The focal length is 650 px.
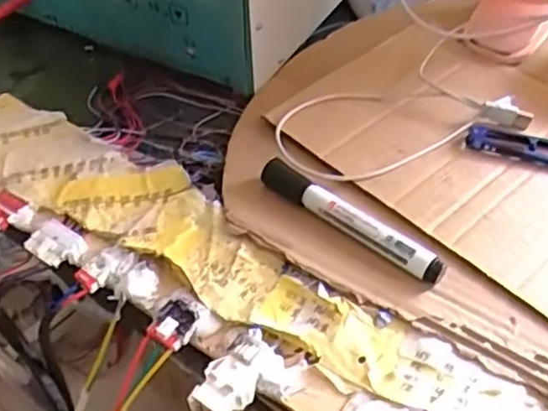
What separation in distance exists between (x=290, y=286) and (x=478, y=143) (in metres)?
0.182

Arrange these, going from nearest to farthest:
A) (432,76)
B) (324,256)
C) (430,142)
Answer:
(324,256) < (430,142) < (432,76)

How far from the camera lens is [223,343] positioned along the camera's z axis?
1.178 ft

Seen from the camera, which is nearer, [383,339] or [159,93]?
[383,339]

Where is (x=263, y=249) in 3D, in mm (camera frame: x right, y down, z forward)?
(-7, 27, 399)

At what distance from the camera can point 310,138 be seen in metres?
0.465

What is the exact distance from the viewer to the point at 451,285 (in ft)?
1.238

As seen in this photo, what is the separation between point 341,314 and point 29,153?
0.251m

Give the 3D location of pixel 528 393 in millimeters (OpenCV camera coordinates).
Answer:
(132, 98, 334)

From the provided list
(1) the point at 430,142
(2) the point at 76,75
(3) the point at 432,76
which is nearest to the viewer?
(1) the point at 430,142

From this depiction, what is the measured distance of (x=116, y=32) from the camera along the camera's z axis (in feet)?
1.825

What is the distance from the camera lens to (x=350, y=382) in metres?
0.343

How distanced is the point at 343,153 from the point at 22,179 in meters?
0.218

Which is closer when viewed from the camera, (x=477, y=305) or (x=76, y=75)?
(x=477, y=305)

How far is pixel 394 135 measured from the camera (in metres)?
0.469

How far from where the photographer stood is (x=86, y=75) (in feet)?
1.886

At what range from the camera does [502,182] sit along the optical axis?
0.439 meters

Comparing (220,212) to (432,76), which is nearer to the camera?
(220,212)

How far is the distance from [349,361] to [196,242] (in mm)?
121

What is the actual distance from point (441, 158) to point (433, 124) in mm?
37

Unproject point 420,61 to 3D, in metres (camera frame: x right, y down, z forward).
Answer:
(0.120, -0.118, 0.527)

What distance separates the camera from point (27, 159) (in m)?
0.457

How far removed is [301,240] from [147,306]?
0.328 ft
